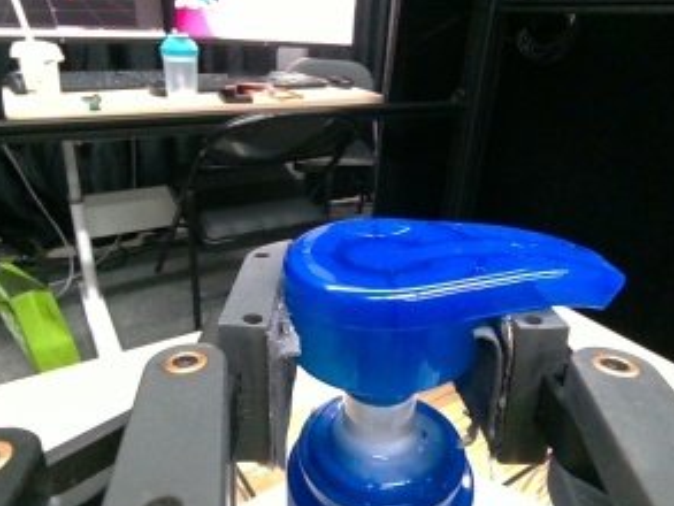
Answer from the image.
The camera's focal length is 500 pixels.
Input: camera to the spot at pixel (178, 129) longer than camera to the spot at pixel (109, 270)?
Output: no
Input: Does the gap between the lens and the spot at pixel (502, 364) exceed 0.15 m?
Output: no
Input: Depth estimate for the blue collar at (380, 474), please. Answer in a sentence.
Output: The blue collar at (380, 474) lies at roughly 0.092 m from the camera.
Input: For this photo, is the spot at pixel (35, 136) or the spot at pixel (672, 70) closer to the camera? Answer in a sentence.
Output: The nearer to the camera, of the spot at pixel (35, 136) and the spot at pixel (672, 70), is the spot at pixel (35, 136).
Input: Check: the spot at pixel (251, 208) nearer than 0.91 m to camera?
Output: no
